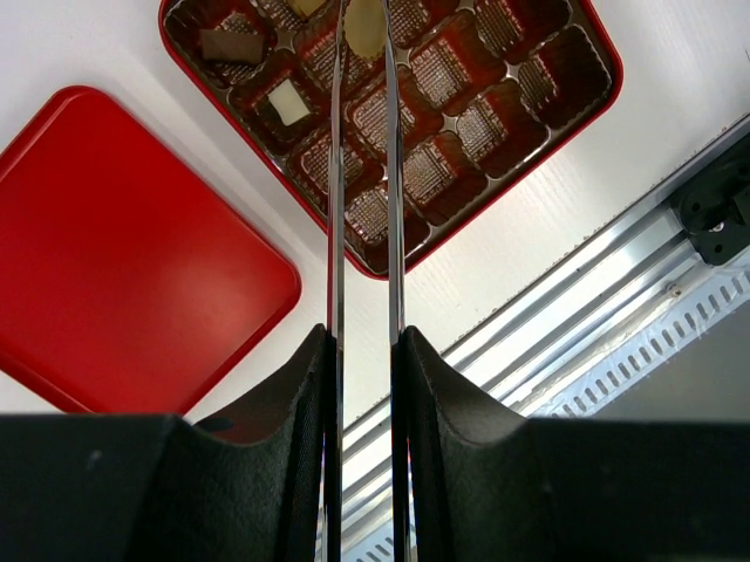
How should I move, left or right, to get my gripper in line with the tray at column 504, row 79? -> right
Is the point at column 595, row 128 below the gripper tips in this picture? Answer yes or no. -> no
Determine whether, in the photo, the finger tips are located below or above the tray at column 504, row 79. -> below
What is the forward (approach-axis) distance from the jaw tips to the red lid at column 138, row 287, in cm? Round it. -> 11 cm
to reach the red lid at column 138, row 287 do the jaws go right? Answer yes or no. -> no
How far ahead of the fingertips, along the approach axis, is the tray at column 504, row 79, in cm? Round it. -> 16 cm
